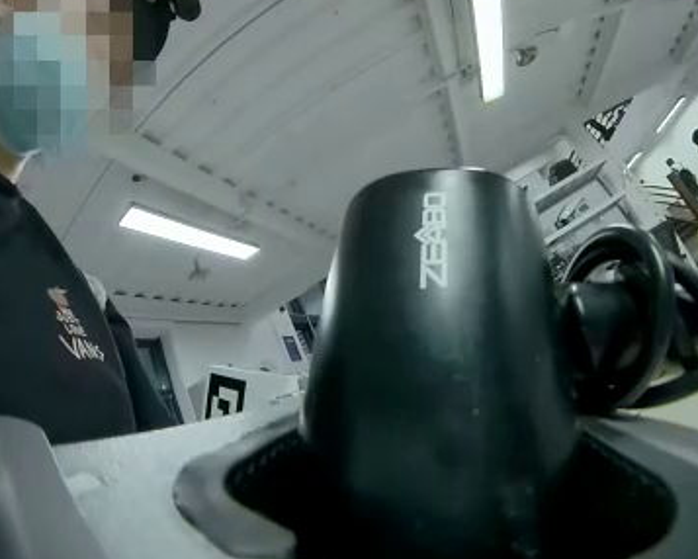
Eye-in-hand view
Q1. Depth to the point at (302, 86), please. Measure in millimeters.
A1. Roughly 1884 mm.

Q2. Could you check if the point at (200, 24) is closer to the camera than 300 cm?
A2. Yes.

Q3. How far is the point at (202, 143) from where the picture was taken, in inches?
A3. Roughly 80 in.

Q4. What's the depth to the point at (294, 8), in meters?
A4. Roughly 1.36 m.

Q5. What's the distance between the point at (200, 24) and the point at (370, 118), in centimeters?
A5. Roughly 147 cm.

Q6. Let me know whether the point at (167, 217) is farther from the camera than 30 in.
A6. Yes.

